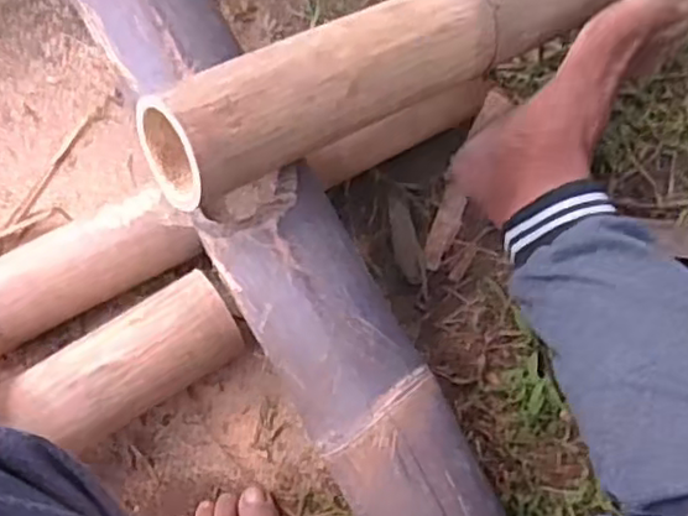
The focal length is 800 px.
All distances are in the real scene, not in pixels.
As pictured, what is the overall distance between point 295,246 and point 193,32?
17.3cm

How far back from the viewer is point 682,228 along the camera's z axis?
750 mm

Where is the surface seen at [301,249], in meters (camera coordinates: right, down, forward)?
(-0.032, -0.003, 0.565)

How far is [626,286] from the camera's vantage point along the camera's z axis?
55.8 cm

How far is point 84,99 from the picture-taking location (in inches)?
30.29

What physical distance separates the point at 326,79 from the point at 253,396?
27.0 centimetres

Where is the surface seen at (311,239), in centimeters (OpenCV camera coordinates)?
(-2.5, -1.0, 56.7)

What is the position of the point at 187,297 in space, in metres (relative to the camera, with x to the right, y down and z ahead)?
(-0.123, 0.033, 0.615)

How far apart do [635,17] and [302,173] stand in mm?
276

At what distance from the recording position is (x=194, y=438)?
656 mm

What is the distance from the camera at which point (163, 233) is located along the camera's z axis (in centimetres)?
64.5

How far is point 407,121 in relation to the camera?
2.337 ft

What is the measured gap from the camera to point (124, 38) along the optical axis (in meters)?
0.602

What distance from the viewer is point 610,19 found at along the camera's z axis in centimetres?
64.6

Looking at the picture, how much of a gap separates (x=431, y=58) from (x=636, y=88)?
0.294m

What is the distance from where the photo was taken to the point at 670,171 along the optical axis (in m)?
0.778
